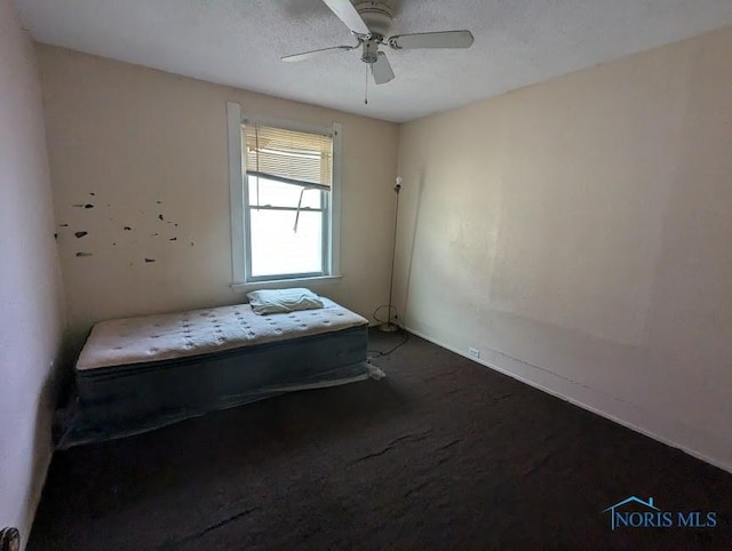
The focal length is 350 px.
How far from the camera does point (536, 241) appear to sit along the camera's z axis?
2.80 metres

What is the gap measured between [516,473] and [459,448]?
0.33 metres

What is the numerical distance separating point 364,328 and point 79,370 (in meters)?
1.90

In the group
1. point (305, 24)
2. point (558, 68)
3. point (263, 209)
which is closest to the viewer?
point (305, 24)

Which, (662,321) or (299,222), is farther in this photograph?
(299,222)

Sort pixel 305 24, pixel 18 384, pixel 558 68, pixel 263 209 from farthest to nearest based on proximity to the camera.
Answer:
pixel 263 209, pixel 558 68, pixel 305 24, pixel 18 384

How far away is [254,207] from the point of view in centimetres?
332

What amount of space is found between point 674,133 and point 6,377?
3.57m

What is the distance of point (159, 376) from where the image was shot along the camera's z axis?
7.30ft

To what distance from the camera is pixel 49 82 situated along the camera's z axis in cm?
236

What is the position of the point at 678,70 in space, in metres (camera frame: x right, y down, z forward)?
(1.81, -1.19, 2.02)

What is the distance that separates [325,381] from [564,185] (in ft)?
7.82

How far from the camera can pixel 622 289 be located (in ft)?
7.64

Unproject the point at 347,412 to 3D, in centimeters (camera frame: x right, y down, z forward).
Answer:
(-13, 98, 249)

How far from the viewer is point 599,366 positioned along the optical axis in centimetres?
248

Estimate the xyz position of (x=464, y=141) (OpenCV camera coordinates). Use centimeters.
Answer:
(95, -128, 333)

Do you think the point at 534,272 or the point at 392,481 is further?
the point at 534,272

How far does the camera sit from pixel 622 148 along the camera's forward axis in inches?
89.6

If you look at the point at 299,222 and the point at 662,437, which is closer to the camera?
the point at 662,437

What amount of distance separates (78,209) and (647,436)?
4.23 meters

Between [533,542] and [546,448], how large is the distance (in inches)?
28.6

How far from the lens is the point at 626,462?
2.03 m

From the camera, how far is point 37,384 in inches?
72.0
